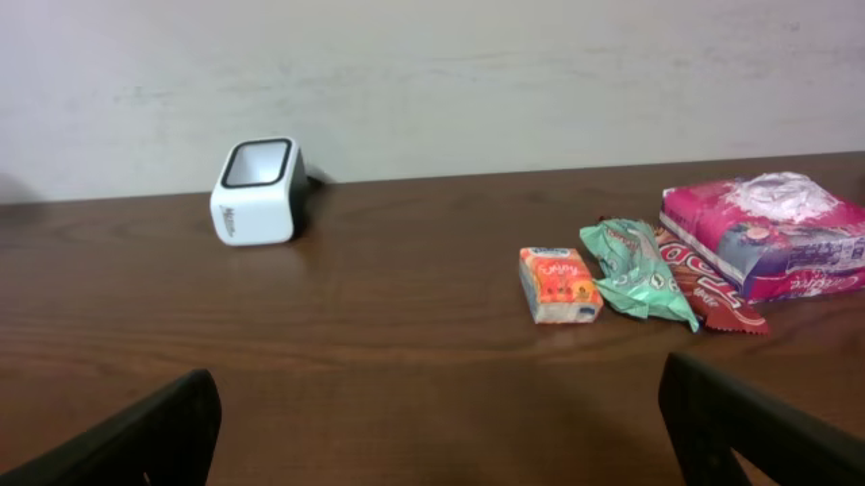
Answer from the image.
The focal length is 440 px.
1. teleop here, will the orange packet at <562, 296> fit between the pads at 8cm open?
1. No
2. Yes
2. Yes
